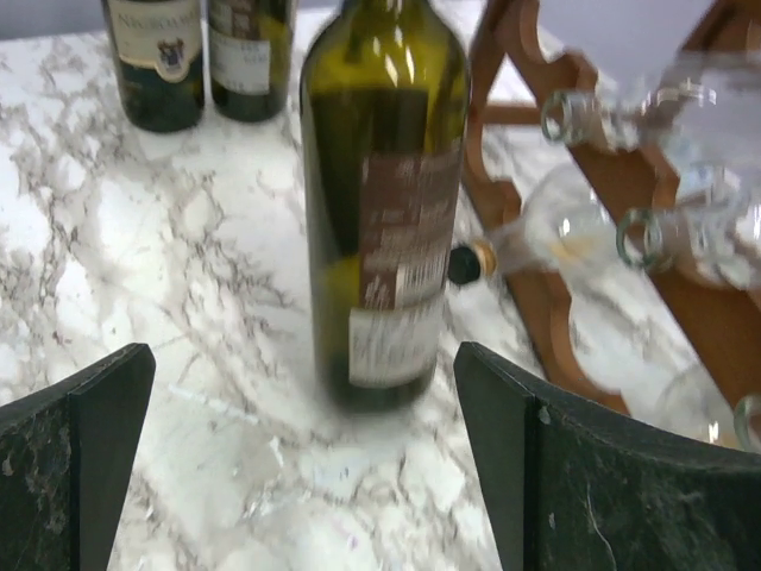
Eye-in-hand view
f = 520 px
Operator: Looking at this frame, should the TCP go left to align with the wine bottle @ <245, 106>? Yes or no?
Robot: Yes
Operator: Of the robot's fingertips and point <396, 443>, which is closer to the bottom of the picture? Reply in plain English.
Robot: Point <396, 443> is nearer the bottom of the picture than the robot's fingertips.
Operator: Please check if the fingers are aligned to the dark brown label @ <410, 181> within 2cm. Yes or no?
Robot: No
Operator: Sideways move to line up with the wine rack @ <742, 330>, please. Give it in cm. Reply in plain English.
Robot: With respect to the gripper tips, the lateral displacement of the wine rack @ <742, 330> is 18.8cm right.
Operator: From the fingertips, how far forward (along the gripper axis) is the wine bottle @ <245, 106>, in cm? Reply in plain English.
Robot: The axial distance from the jaws to the wine bottle @ <245, 106> is 34.4cm.
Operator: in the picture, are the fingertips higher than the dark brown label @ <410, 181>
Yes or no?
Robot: No.
